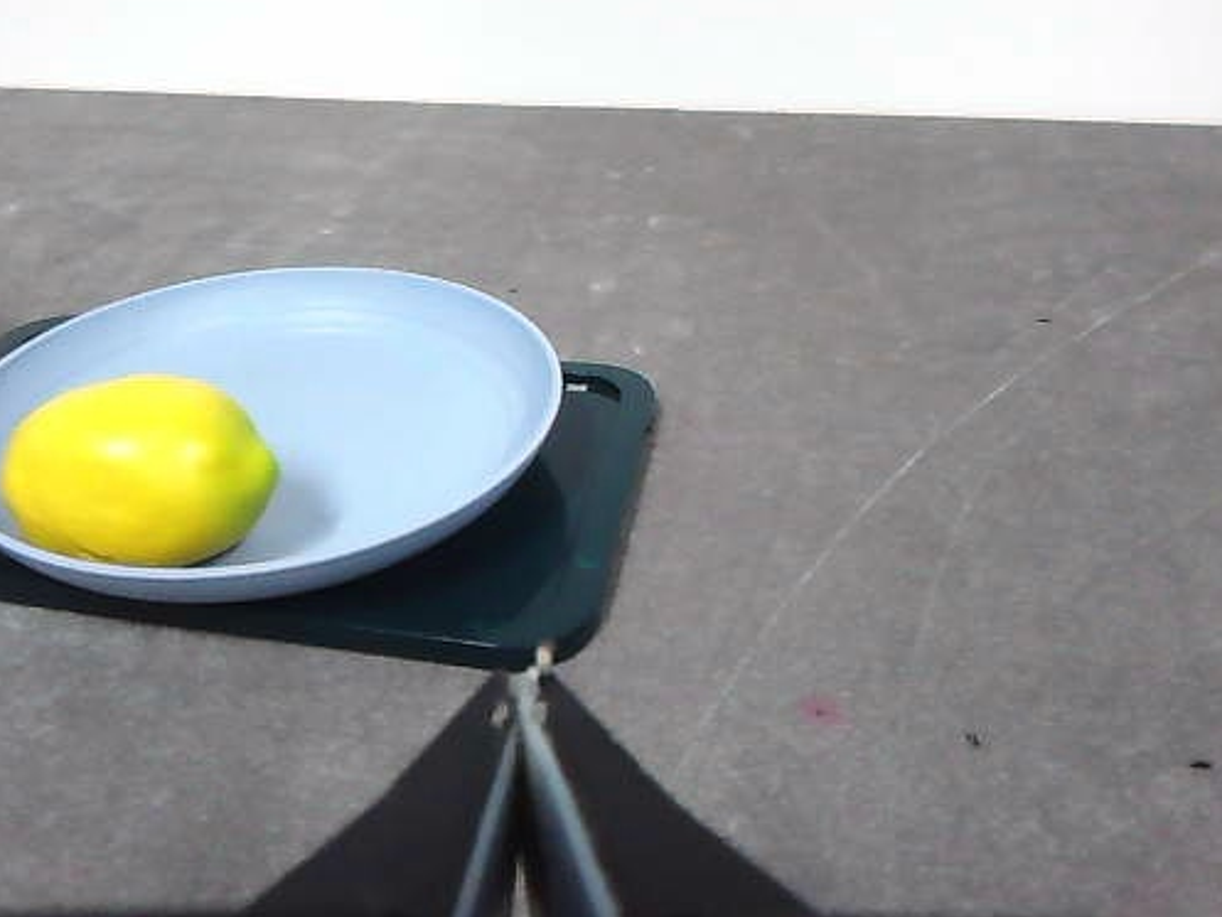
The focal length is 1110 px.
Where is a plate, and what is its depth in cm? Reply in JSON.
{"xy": [399, 392], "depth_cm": 40.4}
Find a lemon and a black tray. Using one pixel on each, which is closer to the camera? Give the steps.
Lemon: at (148, 470), depth ~ 29.7 cm
Black tray: at (527, 574), depth ~ 32.7 cm
Depths: 29.7 < 32.7
Closer to the camera: lemon
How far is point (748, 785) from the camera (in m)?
0.27
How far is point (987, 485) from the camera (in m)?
0.37
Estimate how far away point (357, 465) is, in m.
0.37
